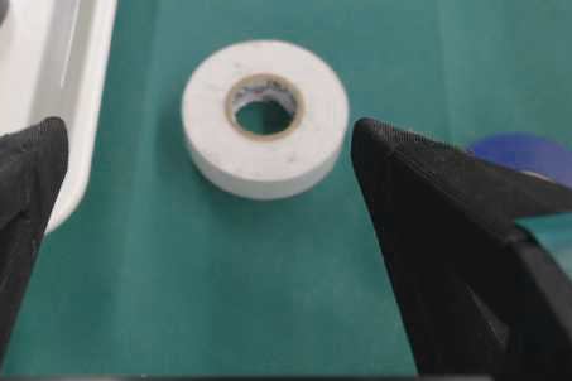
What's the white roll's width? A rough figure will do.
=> 8 cm.
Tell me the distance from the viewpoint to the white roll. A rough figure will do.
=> 35 cm.
